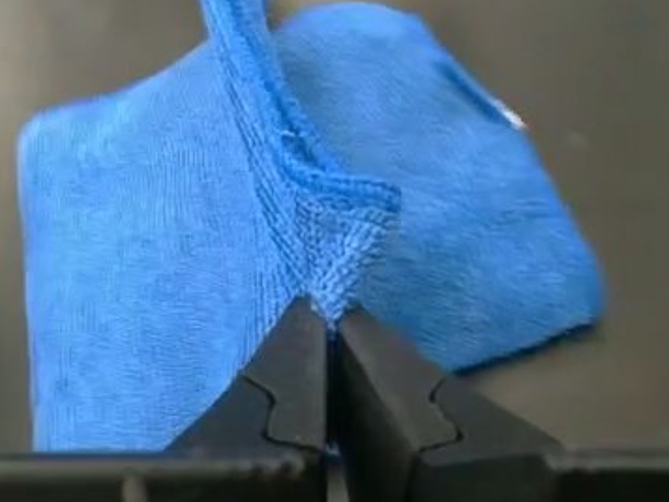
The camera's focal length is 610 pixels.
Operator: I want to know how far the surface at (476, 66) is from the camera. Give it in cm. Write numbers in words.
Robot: seventeen centimetres
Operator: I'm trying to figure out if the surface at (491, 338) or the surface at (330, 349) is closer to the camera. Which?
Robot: the surface at (330, 349)
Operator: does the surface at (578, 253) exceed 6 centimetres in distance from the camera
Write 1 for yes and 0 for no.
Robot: 1
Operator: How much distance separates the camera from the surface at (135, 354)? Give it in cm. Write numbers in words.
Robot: sixteen centimetres
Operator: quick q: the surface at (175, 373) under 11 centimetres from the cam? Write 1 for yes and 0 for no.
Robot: 0
